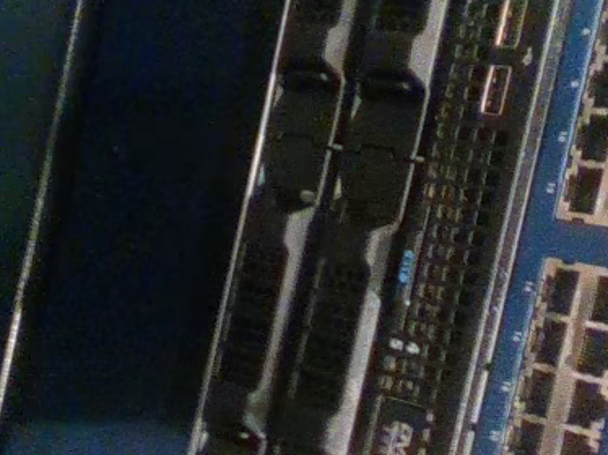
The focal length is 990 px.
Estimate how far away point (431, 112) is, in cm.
28.2
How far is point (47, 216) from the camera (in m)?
0.375
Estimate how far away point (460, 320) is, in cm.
27.6
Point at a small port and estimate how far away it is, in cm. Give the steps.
Pixel: (496, 90)
Opposite edges: (491, 114), (500, 66)
Apparent size = √((500 - 491)² + (114 - 66)²) = 49 px
Actual size ≈ 1.3 cm
Depth = focal length · actual size / apparent size = 990 · 1.3 / 49 = 26.3 cm
